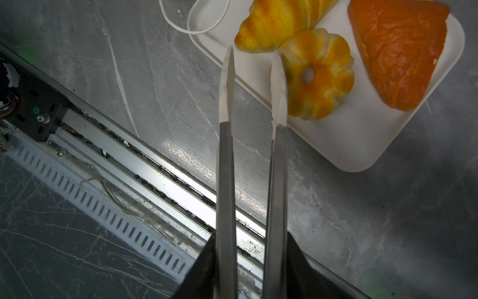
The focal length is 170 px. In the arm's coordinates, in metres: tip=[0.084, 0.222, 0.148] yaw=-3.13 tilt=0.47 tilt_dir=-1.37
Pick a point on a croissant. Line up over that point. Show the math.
Croissant: at (276, 19)
Where the gripper would land: (258, 182)
Gap right in the image ≈ 0.023 m
Gap up in the image ≈ 0.182 m
Image right, in the arm's axes = (cos(yaw), sin(yaw)) = (cos(-3.13), sin(-3.13)) = (-1.000, -0.012)
Image up, in the arm's axes = (-sin(yaw), cos(yaw)) = (0.012, -1.000)
Move = gap right × image right + gap up × image up = 0.023 × (-1.000, -0.012) + 0.182 × (0.012, -1.000) = (-0.021, -0.182) m
New position = tip + move = (0.084, 0.222) + (-0.021, -0.182) = (0.063, 0.040) m
Length of the move = √((-0.021)² + (-0.182)²) = 0.183 m
Already lined up (within 0.02 m)? 0.183 ≥ 0.02, so no
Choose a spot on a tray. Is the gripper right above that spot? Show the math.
Tray: at (352, 136)
Where the gripper would land: (258, 182)
Gap right in the image ≈ 0.126 m
Gap up in the image ≈ 0.059 m
Image right, in the arm's axes = (cos(yaw), sin(yaw)) = (cos(-3.13), sin(-3.13)) = (-1.000, -0.012)
Image up, in the arm's axes = (-sin(yaw), cos(yaw)) = (0.012, -1.000)
Move = gap right × image right + gap up × image up = 0.126 × (-1.000, -0.012) + 0.059 × (0.012, -1.000) = (-0.125, -0.061) m
New position = tip + move = (0.084, 0.222) + (-0.125, -0.061) = (-0.041, 0.161) m
Length of the move = √((-0.125)² + (-0.061)²) = 0.139 m
Lined up (within 0.02 m)? 0.139 ≥ 0.02, so no
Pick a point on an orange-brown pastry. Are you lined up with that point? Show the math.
Orange-brown pastry: at (316, 49)
Where the gripper would land: (258, 182)
Gap right in the image ≈ 0.063 m
Gap up in the image ≈ 0.142 m
Image right, in the arm's axes = (cos(yaw), sin(yaw)) = (cos(-3.13), sin(-3.13)) = (-1.000, -0.012)
Image up, in the arm's axes = (-sin(yaw), cos(yaw)) = (0.012, -1.000)
Move = gap right × image right + gap up × image up = 0.063 × (-1.000, -0.012) + 0.142 × (0.012, -1.000) = (-0.061, -0.143) m
New position = tip + move = (0.084, 0.222) + (-0.061, -0.143) = (0.023, 0.079) m
Length of the move = √((-0.061)² + (-0.143)²) = 0.155 m
Lined up (within 0.02 m)? 0.155 ≥ 0.02, so no
